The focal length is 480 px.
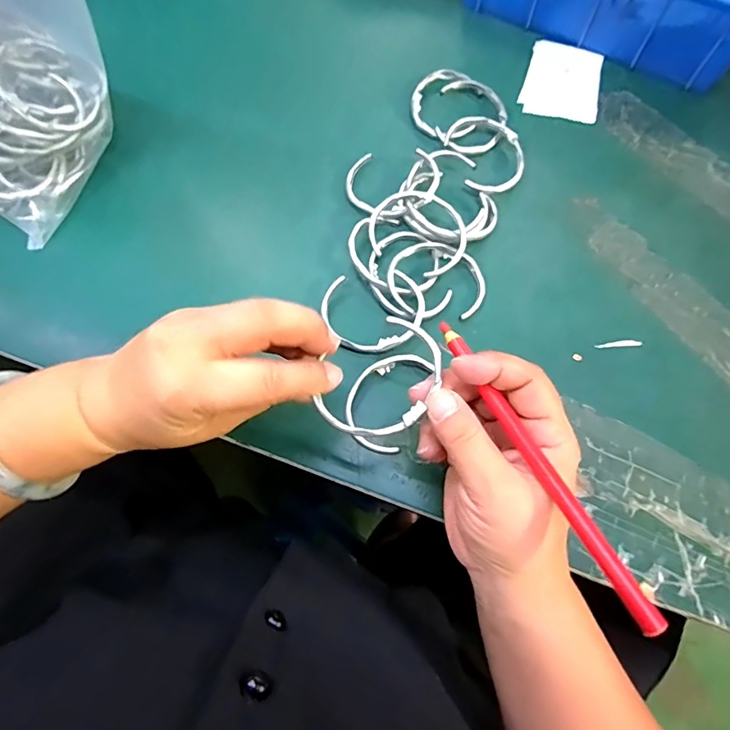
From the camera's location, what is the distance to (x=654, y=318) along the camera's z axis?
1.062 ft

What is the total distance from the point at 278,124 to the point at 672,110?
31.8cm

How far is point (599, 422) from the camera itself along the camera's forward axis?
11.85 inches

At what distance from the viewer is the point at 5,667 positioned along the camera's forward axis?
0.189 m

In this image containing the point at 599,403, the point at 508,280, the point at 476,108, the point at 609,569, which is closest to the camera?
the point at 609,569

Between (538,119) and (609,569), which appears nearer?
(609,569)

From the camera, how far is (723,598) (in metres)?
0.268

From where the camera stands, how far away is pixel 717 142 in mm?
372

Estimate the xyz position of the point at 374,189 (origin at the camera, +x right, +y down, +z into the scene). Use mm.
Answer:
(7, -133, 361)

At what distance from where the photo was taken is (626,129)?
376 millimetres

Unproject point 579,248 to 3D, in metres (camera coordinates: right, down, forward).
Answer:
(0.155, -0.085, 0.344)

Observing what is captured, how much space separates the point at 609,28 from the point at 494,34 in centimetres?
9.0

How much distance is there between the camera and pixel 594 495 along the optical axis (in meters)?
0.286

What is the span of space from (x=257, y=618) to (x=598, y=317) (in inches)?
10.94

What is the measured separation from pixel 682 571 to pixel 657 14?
0.390 meters

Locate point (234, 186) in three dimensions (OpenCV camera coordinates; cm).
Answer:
(-10.0, -13.7, 36.4)

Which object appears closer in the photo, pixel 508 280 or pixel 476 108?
pixel 508 280

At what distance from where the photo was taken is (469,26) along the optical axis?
41.6cm

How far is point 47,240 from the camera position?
34.6 centimetres

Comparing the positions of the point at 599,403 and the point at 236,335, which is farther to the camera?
the point at 599,403

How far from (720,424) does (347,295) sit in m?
0.254

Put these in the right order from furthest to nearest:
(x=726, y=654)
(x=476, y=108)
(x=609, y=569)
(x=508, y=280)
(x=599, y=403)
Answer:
(x=726, y=654) → (x=476, y=108) → (x=508, y=280) → (x=599, y=403) → (x=609, y=569)

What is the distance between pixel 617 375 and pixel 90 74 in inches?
16.56
